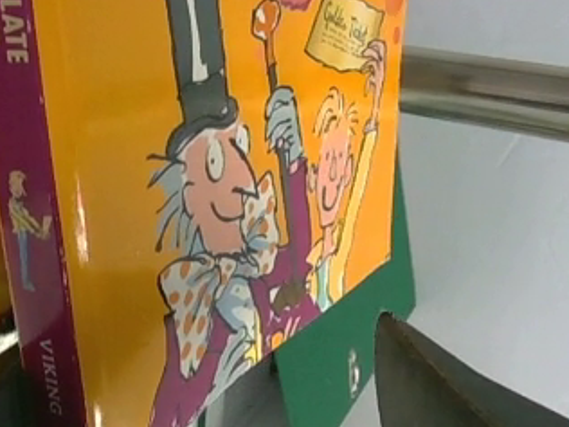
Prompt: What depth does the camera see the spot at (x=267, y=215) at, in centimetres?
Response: 15.4

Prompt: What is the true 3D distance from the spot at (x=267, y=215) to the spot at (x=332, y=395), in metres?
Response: 0.373

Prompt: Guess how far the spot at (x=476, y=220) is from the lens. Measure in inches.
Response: 26.8

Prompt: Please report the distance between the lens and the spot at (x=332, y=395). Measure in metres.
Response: 0.502

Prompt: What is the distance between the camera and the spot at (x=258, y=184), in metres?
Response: 0.149

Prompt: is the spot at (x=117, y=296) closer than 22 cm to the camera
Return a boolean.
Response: True

